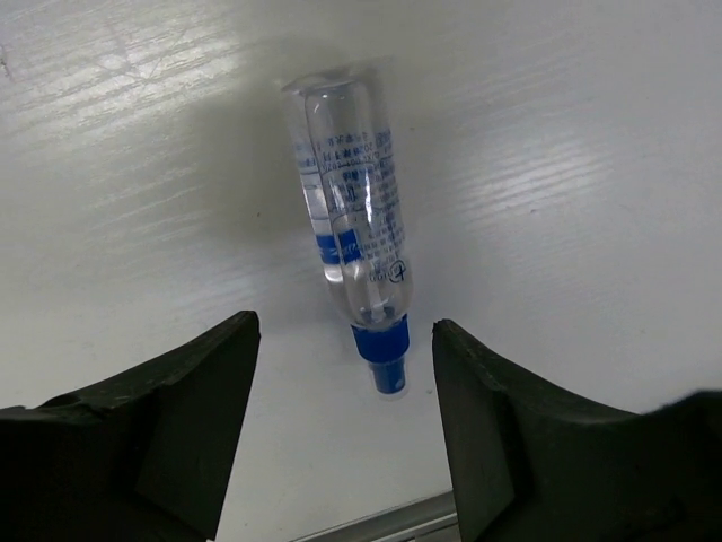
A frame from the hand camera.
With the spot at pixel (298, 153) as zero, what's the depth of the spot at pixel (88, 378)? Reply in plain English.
The spot at pixel (88, 378) sits deeper in the scene than the spot at pixel (298, 153), by 37mm.

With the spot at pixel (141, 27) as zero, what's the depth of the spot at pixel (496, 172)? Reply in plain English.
The spot at pixel (496, 172) sits deeper in the scene than the spot at pixel (141, 27), by 41mm.

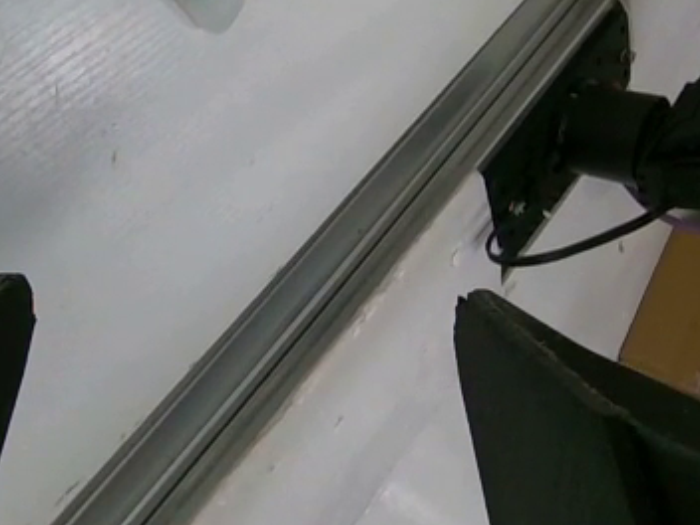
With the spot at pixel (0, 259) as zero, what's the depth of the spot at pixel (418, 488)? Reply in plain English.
The spot at pixel (418, 488) sits deeper in the scene than the spot at pixel (0, 259), by 318mm.

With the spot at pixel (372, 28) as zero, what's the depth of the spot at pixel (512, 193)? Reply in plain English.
The spot at pixel (512, 193) sits deeper in the scene than the spot at pixel (372, 28), by 151mm.

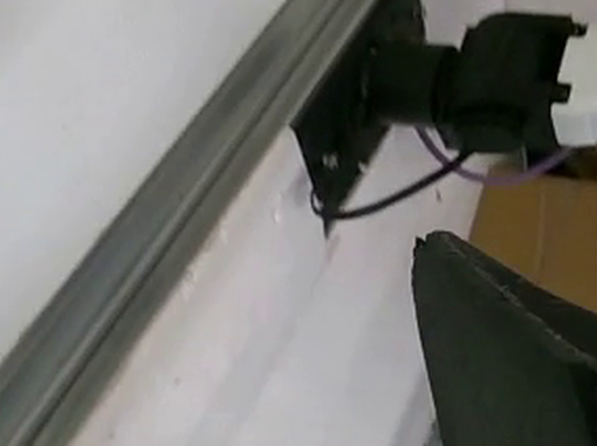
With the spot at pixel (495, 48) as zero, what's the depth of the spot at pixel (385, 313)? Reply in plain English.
The spot at pixel (385, 313) sits deeper in the scene than the spot at pixel (495, 48), by 217mm.

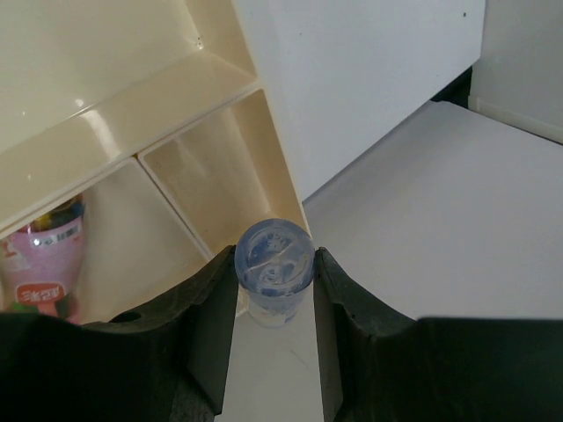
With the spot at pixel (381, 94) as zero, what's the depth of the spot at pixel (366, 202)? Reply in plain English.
The spot at pixel (366, 202) sits deeper in the scene than the spot at pixel (381, 94), by 73mm.

